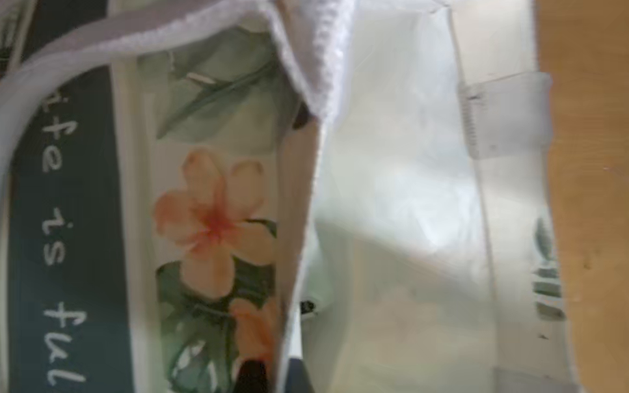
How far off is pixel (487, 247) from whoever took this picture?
Somewhere near 24.2 centimeters.
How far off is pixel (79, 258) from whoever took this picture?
Somewhere near 13.2 centimeters.
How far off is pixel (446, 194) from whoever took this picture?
Somewhere near 23.7 centimeters.
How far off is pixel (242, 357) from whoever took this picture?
Somewhere near 10.3 centimeters.
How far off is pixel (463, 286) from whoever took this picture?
Somewhere near 24.4 centimeters.
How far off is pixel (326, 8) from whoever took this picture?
Somewhere near 7.2 centimeters.
